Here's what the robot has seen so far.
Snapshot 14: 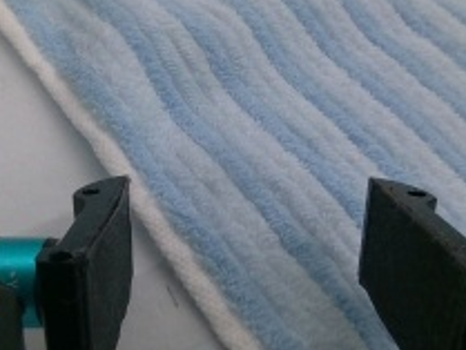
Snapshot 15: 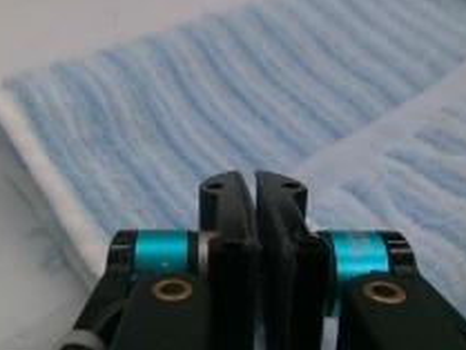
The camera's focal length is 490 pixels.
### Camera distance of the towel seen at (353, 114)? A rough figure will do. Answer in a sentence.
The towel seen at (353, 114) has a depth from the camera of 0.20m.

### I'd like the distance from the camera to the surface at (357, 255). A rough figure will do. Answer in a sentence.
As far as I can tell, the surface at (357, 255) is 0.08m from the camera.

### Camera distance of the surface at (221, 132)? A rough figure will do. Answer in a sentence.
The distance from the camera to the surface at (221, 132) is 0.18m.

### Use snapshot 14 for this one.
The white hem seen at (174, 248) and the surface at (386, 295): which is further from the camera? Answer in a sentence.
As for the white hem seen at (174, 248) and the surface at (386, 295), the farther away is the white hem seen at (174, 248).

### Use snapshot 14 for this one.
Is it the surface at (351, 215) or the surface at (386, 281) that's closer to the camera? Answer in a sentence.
For the surface at (351, 215) versus the surface at (386, 281), closer to the camera is the surface at (386, 281).

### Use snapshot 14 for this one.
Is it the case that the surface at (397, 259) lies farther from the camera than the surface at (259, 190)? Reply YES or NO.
NO.

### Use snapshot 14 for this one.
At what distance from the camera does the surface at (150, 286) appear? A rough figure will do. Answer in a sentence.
The camera sees the surface at (150, 286) at a depth of 0.11m.

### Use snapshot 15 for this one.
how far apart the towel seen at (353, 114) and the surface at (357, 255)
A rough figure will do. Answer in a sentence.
Taking depth into account, the towel seen at (353, 114) and the surface at (357, 255) are 0.13m apart.

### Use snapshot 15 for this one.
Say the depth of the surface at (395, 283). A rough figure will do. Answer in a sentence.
The z-distance from the camera to the surface at (395, 283) is 0.07m.

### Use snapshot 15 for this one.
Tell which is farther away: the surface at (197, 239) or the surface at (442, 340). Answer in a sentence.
Of the surface at (197, 239) and the surface at (442, 340), the one sitting further away is the surface at (197, 239).

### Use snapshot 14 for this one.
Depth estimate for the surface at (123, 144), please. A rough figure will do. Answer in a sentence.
As far as I can tell, the surface at (123, 144) is 0.13m from the camera.

